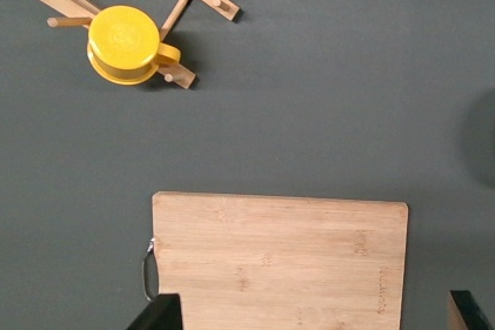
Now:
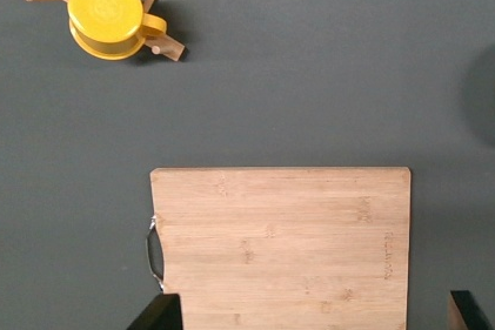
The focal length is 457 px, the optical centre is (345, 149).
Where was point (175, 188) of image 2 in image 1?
[176, 212]
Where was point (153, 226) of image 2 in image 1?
[151, 248]
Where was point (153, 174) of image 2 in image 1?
[155, 197]
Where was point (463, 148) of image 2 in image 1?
[460, 187]
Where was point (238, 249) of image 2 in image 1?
[233, 276]
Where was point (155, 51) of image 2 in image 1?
[168, 78]
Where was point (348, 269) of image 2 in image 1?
[342, 301]
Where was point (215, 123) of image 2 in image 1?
[220, 151]
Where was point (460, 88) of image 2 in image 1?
[459, 129]
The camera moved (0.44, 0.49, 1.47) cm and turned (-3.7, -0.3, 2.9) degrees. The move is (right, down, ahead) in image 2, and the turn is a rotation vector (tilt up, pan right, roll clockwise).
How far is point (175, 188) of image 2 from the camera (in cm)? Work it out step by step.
In image 1: (176, 212)
Lens distortion: small
Without the rotation = (176, 212) rotated by (3.7, 0.3, -2.9) degrees = (183, 190)
Shift in x = 183 - 175 = 8 px, too small to triangulate
Estimated depth ~ 58.5 cm
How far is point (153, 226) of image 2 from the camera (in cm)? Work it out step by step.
In image 1: (151, 248)
Lens distortion: small
Without the rotation = (151, 248) rotated by (3.7, 0.3, -2.9) degrees = (161, 227)
Shift in x = 161 - 153 = 8 px, too small to triangulate
Estimated depth ~ 60.6 cm
